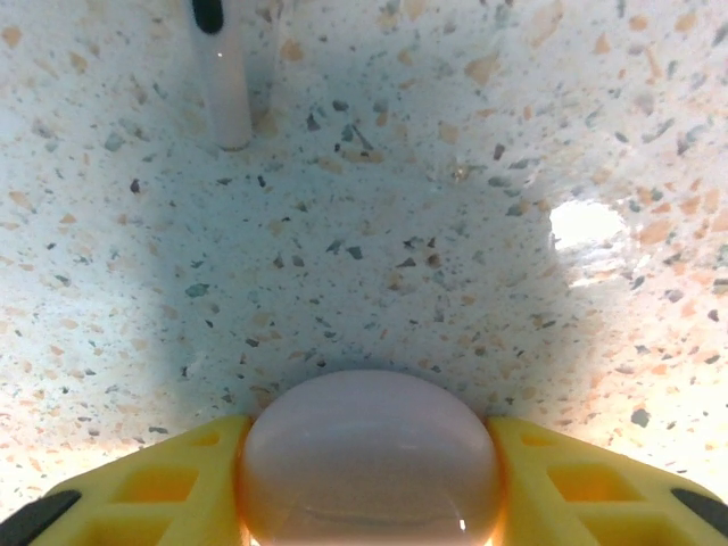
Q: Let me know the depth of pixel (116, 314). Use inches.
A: 3.2 inches
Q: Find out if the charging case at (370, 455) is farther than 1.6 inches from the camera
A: yes
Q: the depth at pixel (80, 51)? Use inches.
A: 2.4 inches
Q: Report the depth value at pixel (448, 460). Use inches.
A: 2.8 inches
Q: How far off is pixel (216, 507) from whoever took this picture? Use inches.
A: 2.4 inches
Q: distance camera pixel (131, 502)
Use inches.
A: 2.5 inches
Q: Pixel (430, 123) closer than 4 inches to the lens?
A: yes
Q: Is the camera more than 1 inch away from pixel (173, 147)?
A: yes
